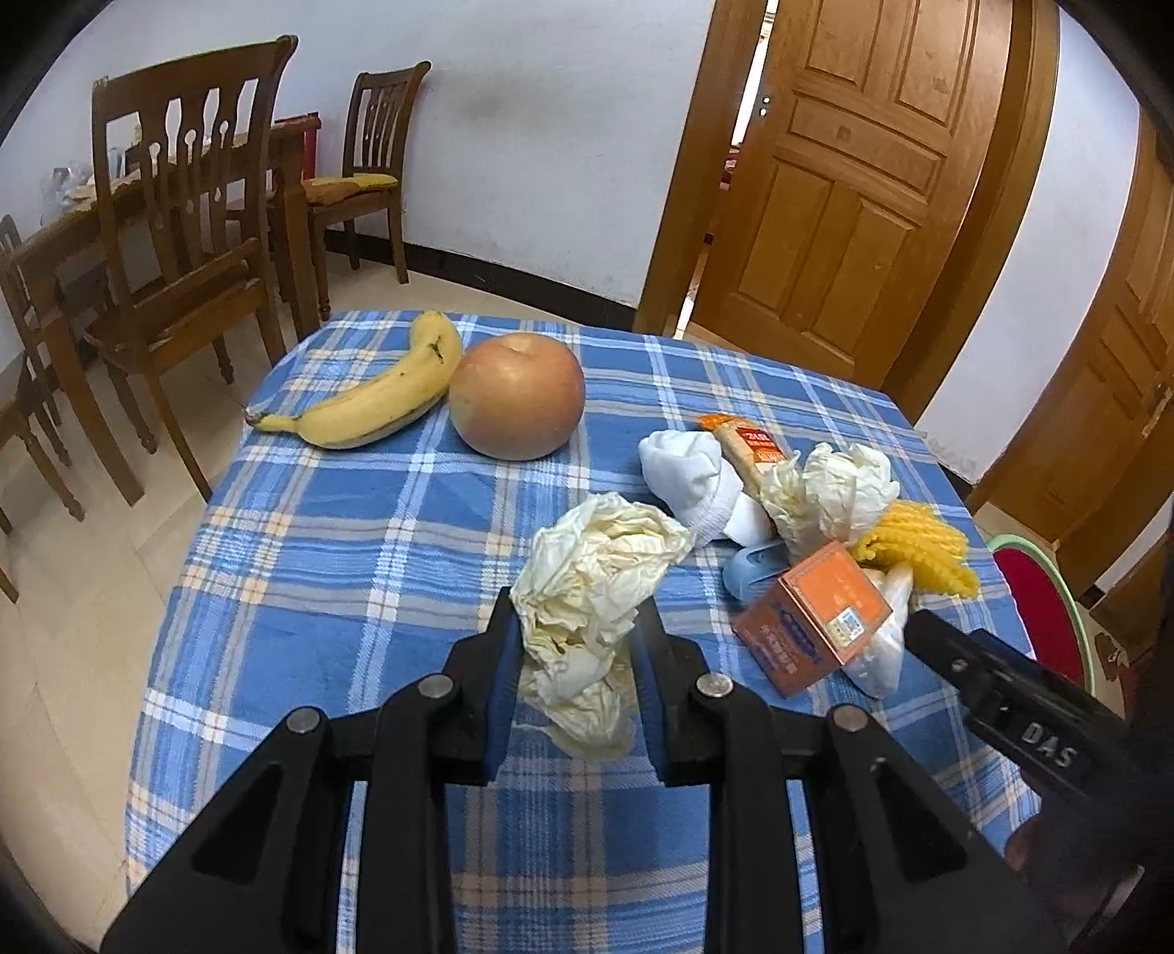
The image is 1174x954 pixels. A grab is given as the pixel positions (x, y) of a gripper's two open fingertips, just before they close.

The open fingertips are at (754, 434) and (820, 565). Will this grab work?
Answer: No

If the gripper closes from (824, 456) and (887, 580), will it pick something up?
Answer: Yes

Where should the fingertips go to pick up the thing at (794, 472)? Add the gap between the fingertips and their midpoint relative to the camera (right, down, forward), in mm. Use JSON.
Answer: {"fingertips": [[804, 454], [893, 573]], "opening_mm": 75, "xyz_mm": [125, 12, 185]}

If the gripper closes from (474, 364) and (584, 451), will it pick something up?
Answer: Yes

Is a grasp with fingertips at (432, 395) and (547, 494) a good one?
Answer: No

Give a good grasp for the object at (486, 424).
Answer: [[435, 404], [595, 406]]

